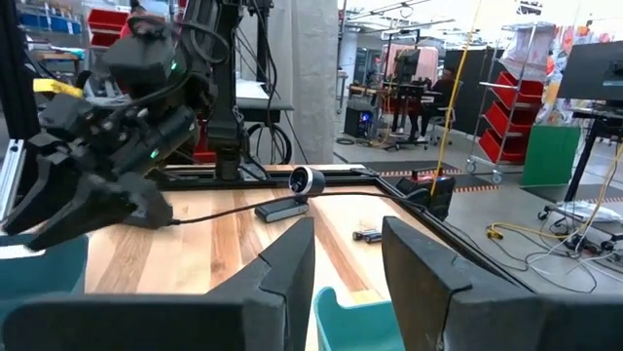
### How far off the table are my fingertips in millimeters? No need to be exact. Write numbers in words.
two hundred thirty-three millimetres

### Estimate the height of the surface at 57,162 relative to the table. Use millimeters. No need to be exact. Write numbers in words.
one hundred seventy-one millimetres

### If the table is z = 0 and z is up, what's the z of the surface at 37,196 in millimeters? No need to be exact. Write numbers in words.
one hundred forty-two millimetres

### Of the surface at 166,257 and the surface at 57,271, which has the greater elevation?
the surface at 57,271

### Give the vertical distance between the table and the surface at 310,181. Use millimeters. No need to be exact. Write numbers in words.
sixty-seven millimetres

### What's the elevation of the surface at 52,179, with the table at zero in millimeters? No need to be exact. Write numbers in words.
one hundred fifty-five millimetres

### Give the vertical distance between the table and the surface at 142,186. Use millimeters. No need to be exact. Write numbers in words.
one hundred sixty-six millimetres

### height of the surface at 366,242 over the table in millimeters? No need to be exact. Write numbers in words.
zero millimetres

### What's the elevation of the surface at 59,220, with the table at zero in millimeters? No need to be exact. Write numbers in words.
one hundred thirty-four millimetres

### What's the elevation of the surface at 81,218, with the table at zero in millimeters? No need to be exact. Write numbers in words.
one hundred thirty millimetres

